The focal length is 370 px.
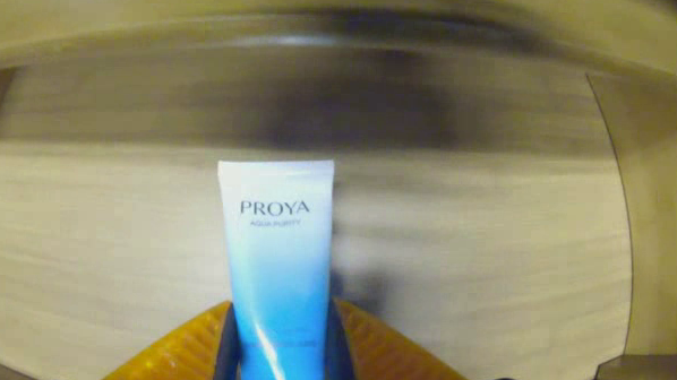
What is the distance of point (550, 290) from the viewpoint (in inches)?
7.02

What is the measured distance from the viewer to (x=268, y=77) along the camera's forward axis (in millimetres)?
212

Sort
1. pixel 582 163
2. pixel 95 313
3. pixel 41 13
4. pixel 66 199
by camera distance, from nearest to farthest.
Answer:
pixel 41 13 → pixel 95 313 → pixel 66 199 → pixel 582 163

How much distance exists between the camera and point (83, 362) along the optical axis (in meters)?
0.144

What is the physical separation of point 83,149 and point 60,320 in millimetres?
125

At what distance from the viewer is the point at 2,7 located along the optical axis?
0.090 meters

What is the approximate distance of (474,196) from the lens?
0.639ft

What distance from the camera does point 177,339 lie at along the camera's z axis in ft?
0.342

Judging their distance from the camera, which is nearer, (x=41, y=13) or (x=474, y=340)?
(x=41, y=13)

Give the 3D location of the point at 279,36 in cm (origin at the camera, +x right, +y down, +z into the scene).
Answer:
(-1.6, -4.9, 9.3)

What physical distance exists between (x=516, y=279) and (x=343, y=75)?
0.566 ft

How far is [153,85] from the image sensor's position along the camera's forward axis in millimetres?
206

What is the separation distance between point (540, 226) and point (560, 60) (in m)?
0.124

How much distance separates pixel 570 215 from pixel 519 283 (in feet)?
0.201

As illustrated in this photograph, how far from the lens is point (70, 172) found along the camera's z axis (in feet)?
0.599

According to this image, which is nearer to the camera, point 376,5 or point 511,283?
point 376,5

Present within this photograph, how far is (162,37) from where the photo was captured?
0.299 feet

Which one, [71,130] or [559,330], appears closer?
[559,330]

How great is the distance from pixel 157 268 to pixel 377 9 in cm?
16.9

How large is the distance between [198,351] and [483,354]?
145mm

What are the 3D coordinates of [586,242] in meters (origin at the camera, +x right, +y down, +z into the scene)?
(0.160, 0.042, 0.189)

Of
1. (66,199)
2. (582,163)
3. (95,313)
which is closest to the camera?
(95,313)

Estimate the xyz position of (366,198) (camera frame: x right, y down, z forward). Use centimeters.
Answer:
(1.5, 0.5, 19.0)
